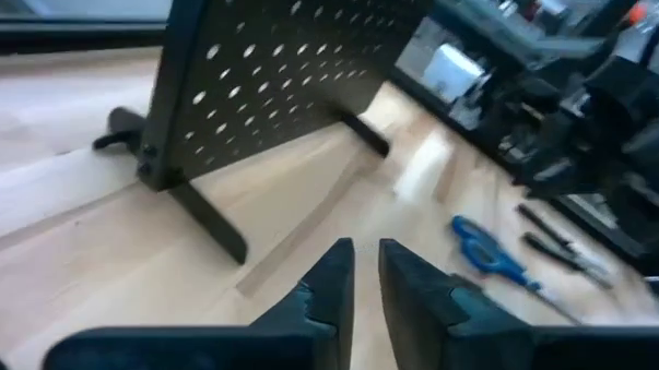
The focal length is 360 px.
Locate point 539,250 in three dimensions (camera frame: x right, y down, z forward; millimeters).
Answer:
(283, 89, 469)

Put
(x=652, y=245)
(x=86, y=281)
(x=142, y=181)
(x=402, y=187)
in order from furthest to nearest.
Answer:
(x=652, y=245)
(x=402, y=187)
(x=142, y=181)
(x=86, y=281)

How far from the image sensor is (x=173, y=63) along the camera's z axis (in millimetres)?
163

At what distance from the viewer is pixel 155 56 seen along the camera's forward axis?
342 mm

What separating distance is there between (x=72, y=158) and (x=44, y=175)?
20 mm

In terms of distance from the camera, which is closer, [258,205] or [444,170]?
[258,205]

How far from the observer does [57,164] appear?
0.686 feet

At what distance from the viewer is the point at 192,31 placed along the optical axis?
15.2cm

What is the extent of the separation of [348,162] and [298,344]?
0.350m

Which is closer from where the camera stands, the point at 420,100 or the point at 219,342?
the point at 219,342

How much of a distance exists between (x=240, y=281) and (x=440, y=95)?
0.627m

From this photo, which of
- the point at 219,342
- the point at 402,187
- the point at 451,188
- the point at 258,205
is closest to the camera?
the point at 219,342

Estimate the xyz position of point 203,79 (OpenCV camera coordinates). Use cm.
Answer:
(-6.1, -5.2, 17.4)

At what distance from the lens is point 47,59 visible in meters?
0.267

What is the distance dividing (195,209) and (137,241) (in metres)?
0.039

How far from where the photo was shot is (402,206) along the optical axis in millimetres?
373

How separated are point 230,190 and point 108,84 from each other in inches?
5.16

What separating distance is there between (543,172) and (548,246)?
18.9 cm

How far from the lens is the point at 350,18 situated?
25.2cm

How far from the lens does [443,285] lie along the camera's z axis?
73mm

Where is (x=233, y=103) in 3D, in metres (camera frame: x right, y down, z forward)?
(-0.056, -0.048, 0.209)

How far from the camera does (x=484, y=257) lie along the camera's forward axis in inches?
14.51

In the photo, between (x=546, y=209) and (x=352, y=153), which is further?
(x=546, y=209)
